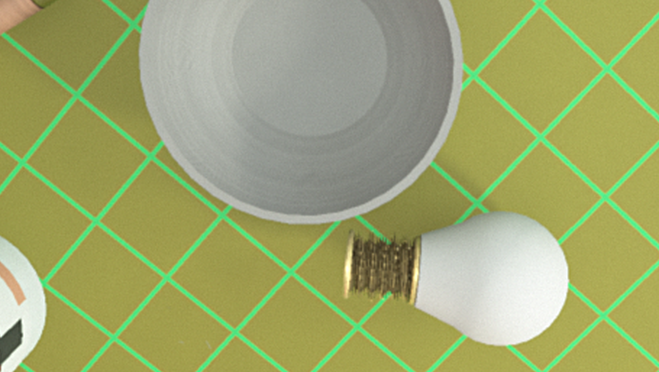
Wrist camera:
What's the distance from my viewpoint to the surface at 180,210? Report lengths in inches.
Depth: 13.8 in.
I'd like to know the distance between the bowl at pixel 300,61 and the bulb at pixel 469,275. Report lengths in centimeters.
Just about 9.8 cm.
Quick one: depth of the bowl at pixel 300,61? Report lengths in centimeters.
About 33.0 cm from the camera.
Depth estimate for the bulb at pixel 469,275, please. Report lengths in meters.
That's 0.304 m.
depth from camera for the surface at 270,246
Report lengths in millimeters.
Looks like 353 mm.
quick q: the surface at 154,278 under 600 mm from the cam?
yes
